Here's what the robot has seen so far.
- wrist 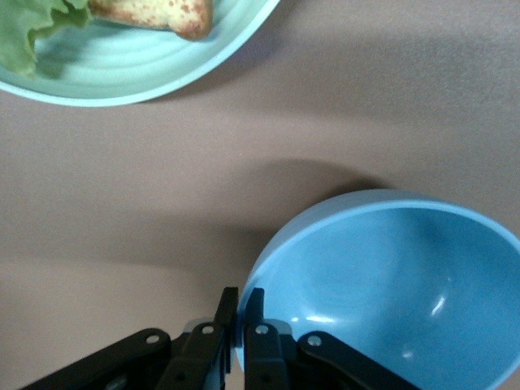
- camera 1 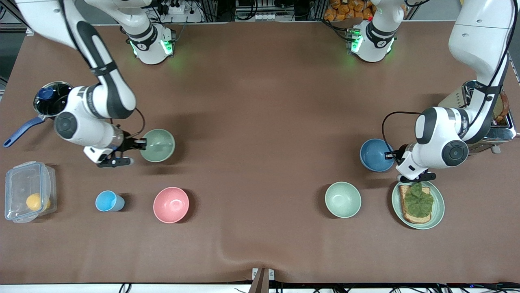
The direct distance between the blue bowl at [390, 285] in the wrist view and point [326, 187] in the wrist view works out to 7.2 centimetres.
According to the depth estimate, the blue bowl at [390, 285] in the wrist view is 18.6 centimetres from the camera.
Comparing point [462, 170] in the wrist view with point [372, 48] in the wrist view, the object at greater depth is point [462, 170] in the wrist view.
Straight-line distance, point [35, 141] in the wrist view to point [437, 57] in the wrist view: 20.6 centimetres.
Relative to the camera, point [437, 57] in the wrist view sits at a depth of 14.2 centimetres.
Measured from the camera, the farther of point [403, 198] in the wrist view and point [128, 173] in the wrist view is point [128, 173] in the wrist view.
